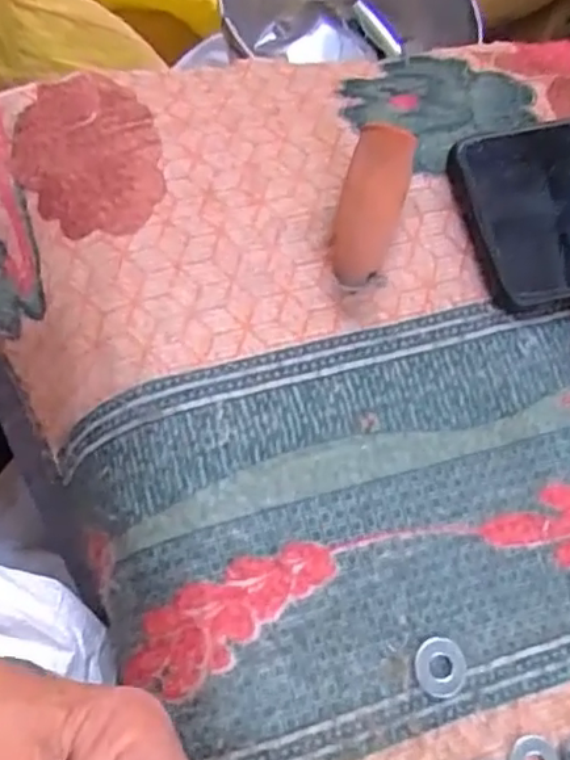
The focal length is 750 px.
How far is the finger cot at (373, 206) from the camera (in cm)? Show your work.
Endpoints: (393, 124), (346, 289)
Real size ≈ 6.6 cm
Size in pixels = √((393 - 346)² + (289 - 124)²) = 172 px
Distance from the camera = focal length · real size / size in pixels = 750 · 6.6 / 172 = 28.8 cm
